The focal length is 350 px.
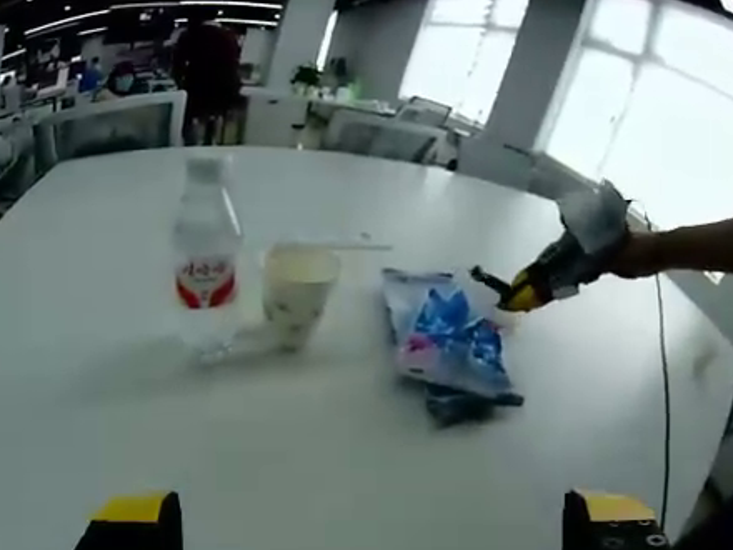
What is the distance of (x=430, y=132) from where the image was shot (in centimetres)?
120.6

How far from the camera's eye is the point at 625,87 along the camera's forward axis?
186.1 centimetres

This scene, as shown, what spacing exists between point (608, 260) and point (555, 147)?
2810 mm

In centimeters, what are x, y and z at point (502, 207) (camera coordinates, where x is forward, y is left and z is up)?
(82.7, -33.3, 17.6)

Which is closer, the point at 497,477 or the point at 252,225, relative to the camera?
the point at 497,477

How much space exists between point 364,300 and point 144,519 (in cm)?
35.1

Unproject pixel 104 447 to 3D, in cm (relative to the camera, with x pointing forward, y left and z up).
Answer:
(20.1, 21.6, -12.6)

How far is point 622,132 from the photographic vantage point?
1.98m

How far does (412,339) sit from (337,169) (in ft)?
1.89

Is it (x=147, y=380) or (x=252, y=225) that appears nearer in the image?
(x=147, y=380)

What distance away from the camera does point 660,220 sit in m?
1.80

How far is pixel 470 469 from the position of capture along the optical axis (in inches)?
9.89

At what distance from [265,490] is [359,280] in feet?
0.92

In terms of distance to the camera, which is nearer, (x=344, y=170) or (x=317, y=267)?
(x=317, y=267)

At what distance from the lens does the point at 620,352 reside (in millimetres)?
428

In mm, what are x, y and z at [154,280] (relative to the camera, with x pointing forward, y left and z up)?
(374, 257, 2)

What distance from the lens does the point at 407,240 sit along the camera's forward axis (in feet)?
1.81

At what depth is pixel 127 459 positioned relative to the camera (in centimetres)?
20.1

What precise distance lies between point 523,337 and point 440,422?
189 millimetres

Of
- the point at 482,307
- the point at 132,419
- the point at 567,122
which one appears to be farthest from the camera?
the point at 567,122

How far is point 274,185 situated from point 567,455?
63.3cm

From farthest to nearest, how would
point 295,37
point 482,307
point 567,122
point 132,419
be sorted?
point 295,37 > point 567,122 > point 482,307 > point 132,419

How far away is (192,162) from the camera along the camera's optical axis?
8.66 inches
